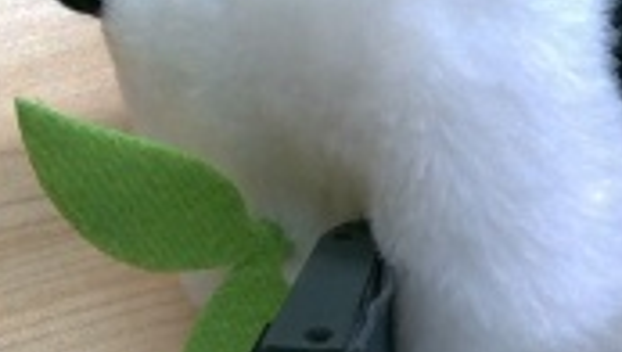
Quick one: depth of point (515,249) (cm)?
about 8 cm

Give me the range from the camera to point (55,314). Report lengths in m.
about 0.15 m

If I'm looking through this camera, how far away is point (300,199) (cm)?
about 10 cm

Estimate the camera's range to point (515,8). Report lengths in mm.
about 84 mm

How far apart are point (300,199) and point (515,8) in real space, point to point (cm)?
about 4 cm

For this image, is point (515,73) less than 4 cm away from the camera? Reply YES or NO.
NO

